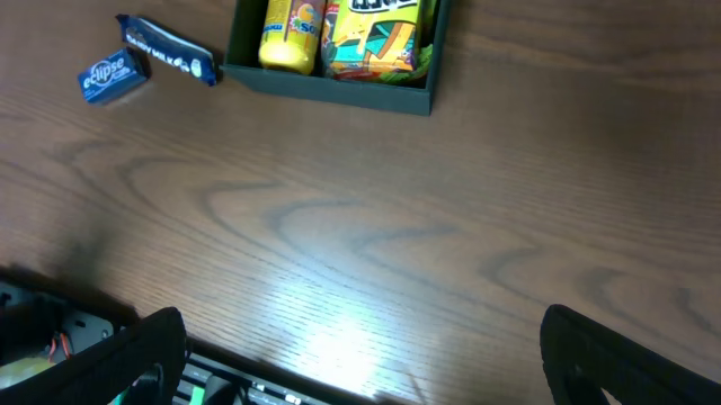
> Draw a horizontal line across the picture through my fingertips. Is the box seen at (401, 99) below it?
no
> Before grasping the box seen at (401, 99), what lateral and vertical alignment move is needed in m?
right: 0.040m and up: 0.015m
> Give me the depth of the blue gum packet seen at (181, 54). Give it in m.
approx. 0.409m
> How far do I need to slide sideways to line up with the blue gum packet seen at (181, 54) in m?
left: 0.200m
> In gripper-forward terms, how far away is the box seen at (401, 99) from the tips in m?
approx. 0.285m
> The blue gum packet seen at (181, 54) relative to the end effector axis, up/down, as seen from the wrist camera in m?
up: 0.052m
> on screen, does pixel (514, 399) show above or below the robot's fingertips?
below
